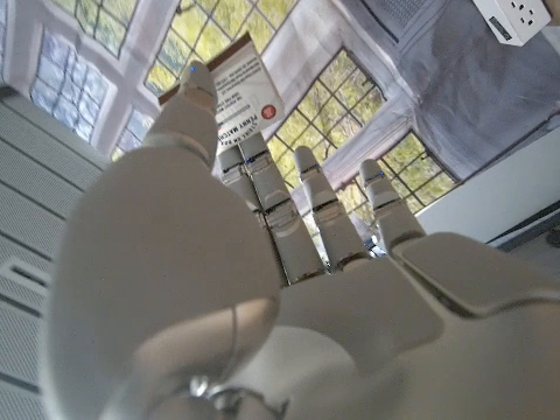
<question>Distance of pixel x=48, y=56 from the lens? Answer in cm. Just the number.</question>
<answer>51.0</answer>
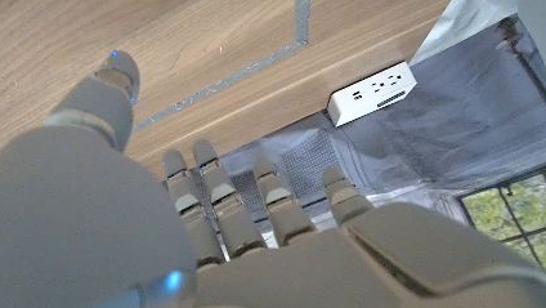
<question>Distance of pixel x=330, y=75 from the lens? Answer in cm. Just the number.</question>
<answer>53.8</answer>
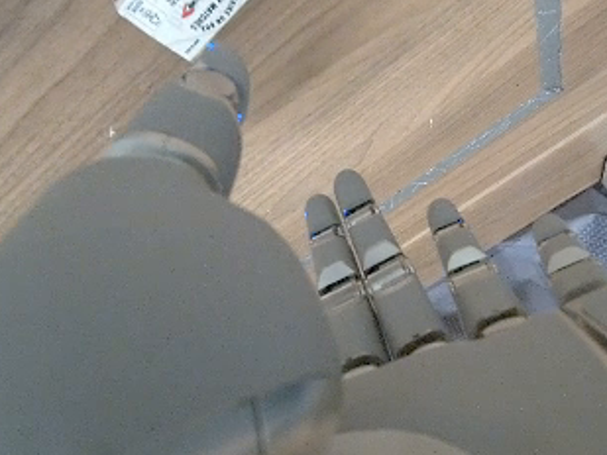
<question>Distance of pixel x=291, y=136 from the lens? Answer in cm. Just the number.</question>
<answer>29.6</answer>
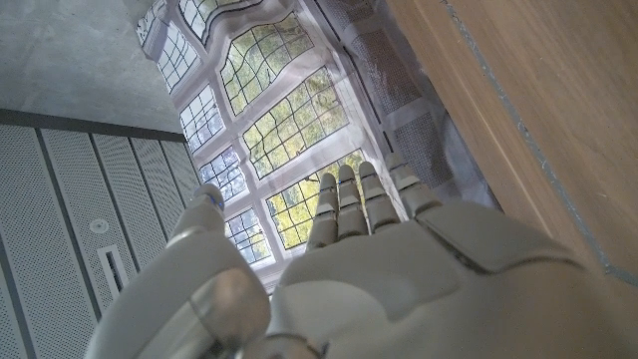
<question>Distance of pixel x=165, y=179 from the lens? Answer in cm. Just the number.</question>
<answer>151.1</answer>
